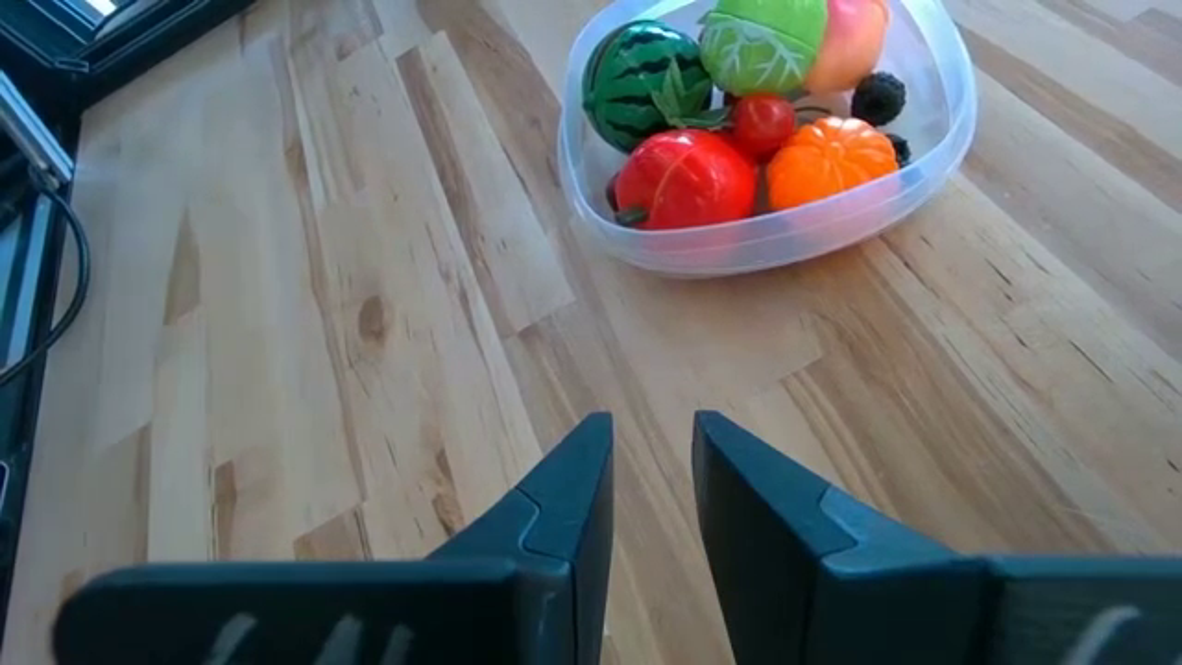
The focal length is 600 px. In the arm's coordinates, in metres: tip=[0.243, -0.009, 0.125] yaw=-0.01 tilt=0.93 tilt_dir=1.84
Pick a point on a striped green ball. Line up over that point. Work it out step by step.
Striped green ball: pixel (647, 80)
Spot straight below the gripper: (754, 559)
Error right in the picture ≈ -0.016 m
Error up in the picture ≈ 0.201 m
Picture right, in the arm's axes = (cos(yaw), sin(yaw)) = (cos(-0.01), sin(-0.01)) = (1.000, -0.010)
Picture up, in the arm's axes = (-sin(yaw), cos(yaw)) = (0.010, 1.000)
Move = error right × picture right + error up × picture up = -0.016 × (1.000, -0.010) + 0.201 × (0.010, 1.000) = (-0.014, 0.201) m
Goal = tip + move = (0.243, -0.009) + (-0.014, 0.201) = (0.229, 0.192) m
Length of the move = √((-0.014)² + 0.201²) = 0.201 m
Lined up already (within 0.02 m)? 0.201 ≥ 0.02, so no
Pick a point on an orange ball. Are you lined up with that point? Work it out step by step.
Orange ball: pixel (832, 163)
Spot straight below the gripper: (754, 559)
Error right in the picture ≈ 0.055 m
Error up in the picture ≈ 0.153 m
Picture right, in the arm's axes = (cos(yaw), sin(yaw)) = (cos(-0.01), sin(-0.01)) = (1.000, -0.010)
Picture up, in the arm's axes = (-sin(yaw), cos(yaw)) = (0.010, 1.000)
Move = error right × picture right + error up × picture up = 0.055 × (1.000, -0.010) + 0.153 × (0.010, 1.000) = (0.057, 0.152) m
Goal = tip + move = (0.243, -0.009) + (0.057, 0.152) = (0.300, 0.143) m
Length of the move = √(0.057² + 0.152²) = 0.162 m
Lined up (within 0.02 m)? 0.162 ≥ 0.02, so no
